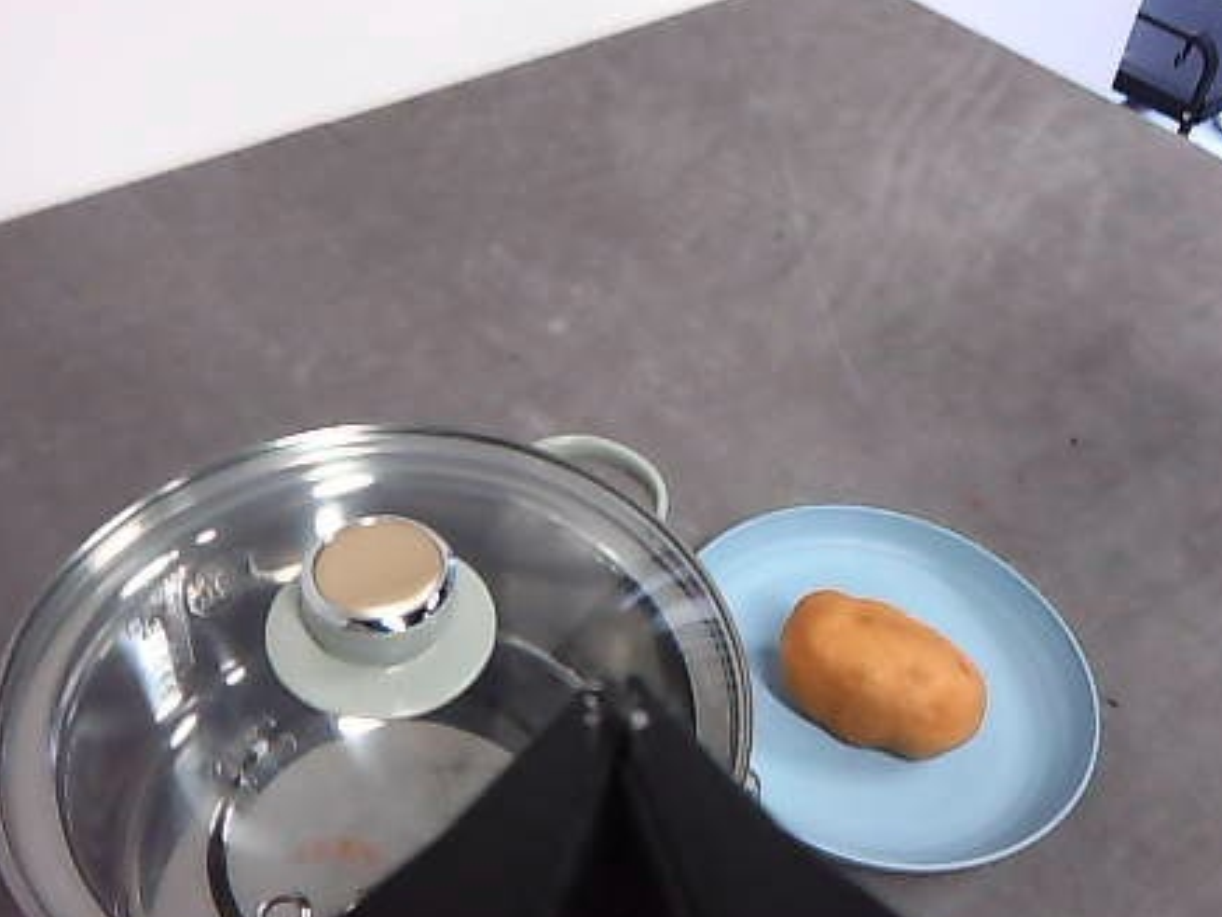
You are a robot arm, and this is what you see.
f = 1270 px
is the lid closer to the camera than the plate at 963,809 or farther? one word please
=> closer
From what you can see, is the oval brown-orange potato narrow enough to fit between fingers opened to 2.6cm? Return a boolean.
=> false
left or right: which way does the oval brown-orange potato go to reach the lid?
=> left
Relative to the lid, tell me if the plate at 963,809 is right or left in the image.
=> right
